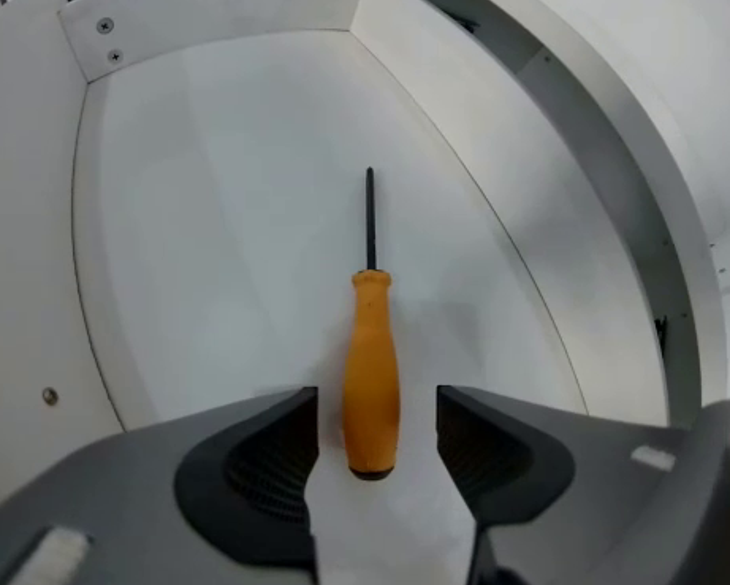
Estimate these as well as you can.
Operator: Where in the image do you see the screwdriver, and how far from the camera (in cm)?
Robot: x=372, y=374, 9.1 centimeters
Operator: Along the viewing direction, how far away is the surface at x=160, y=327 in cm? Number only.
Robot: 10.0
